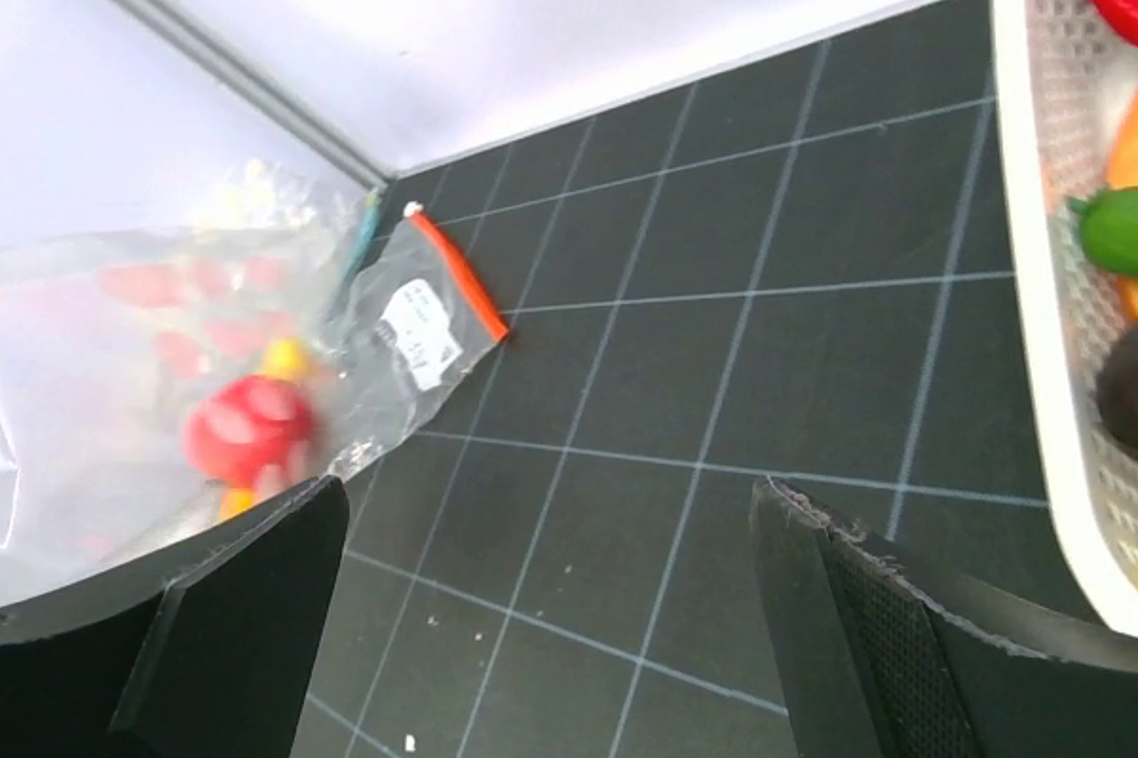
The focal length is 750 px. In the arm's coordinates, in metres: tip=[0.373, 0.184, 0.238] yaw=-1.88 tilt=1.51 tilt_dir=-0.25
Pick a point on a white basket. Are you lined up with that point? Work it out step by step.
White basket: at (1068, 75)
Spot straight below the gripper: (916, 708)
Offset right in the image ≈ 0.137 m
Offset up in the image ≈ 0.211 m
Image right, in the arm's axes = (cos(yaw), sin(yaw)) = (cos(-1.88), sin(-1.88)) = (-0.304, -0.953)
Image up, in the arm's axes = (-sin(yaw), cos(yaw)) = (0.953, -0.304)
Move = offset right * image right + offset up * image up = 0.137 * (-0.304, -0.953) + 0.211 * (0.953, -0.304) = (0.159, -0.195) m
New position = tip + move = (0.373, 0.184) + (0.159, -0.195) = (0.532, -0.011) m
Length of the move = sqrt(0.159^2 + (-0.195)^2) = 0.252 m
Lined up (within 0.02 m)? 0.252 >= 0.02, so no
